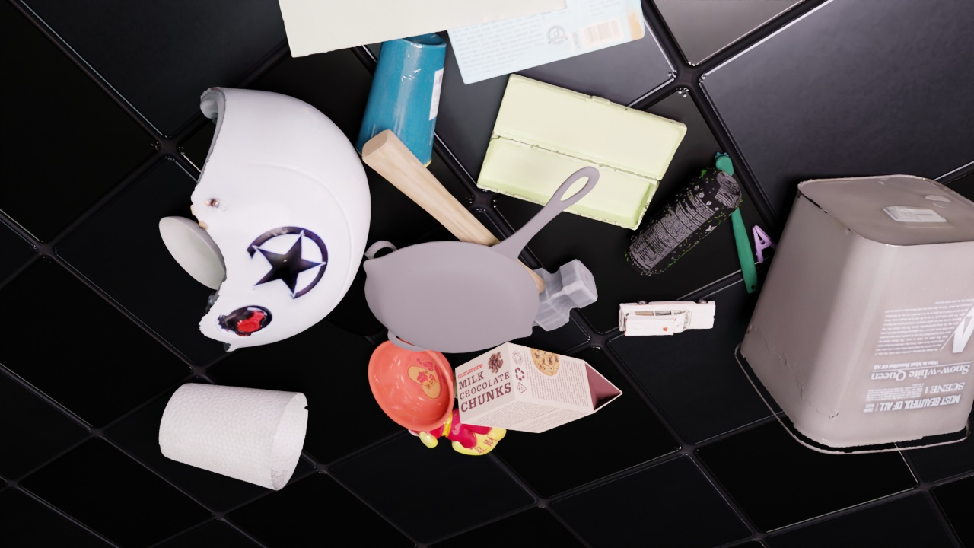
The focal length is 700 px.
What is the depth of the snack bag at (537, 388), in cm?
88.4
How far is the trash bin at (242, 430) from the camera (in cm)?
96.6
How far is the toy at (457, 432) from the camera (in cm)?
97.1
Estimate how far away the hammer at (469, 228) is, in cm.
73.8
